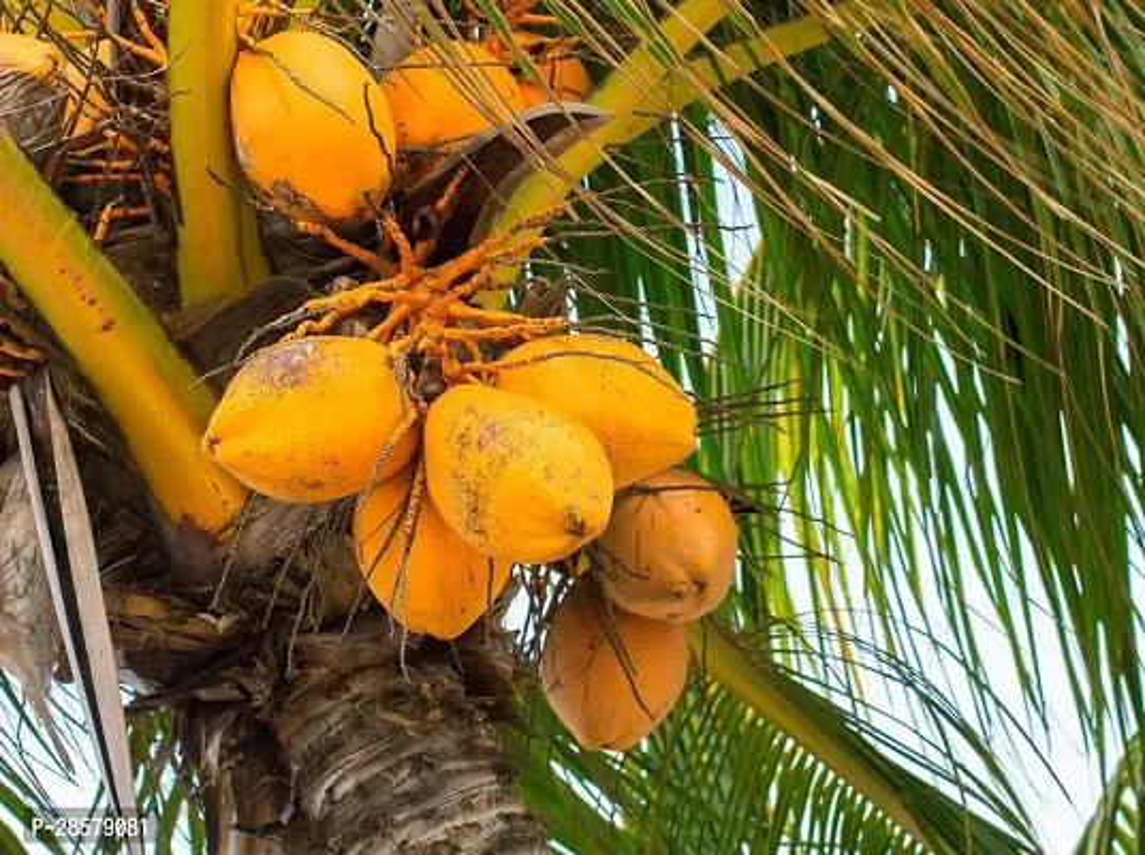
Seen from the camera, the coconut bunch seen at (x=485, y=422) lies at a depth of 97.7 in.
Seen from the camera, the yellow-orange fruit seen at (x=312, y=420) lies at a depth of 98.3 in.
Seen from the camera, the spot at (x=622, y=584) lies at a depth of 116.4 in.
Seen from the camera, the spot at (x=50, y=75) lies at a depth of 116.1 in.
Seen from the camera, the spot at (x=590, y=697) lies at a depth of 120.4 in.
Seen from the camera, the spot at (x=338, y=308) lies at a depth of 106.1 in.
